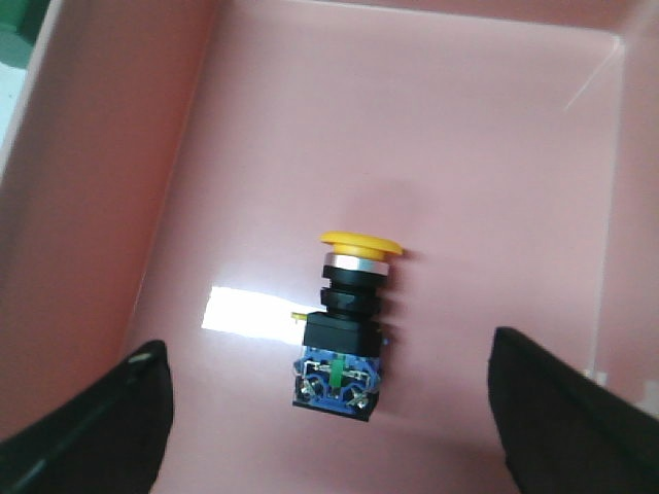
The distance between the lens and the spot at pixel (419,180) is 10.1 inches.
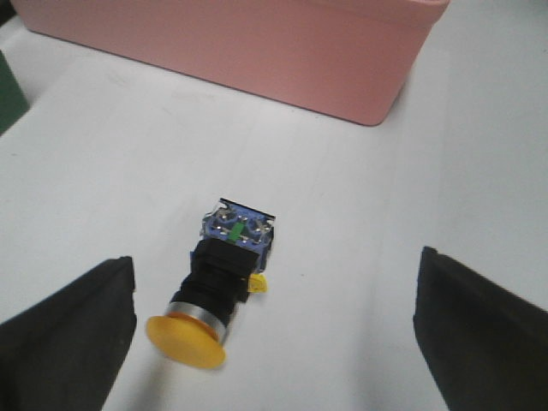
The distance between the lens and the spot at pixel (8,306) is 8.1 inches.
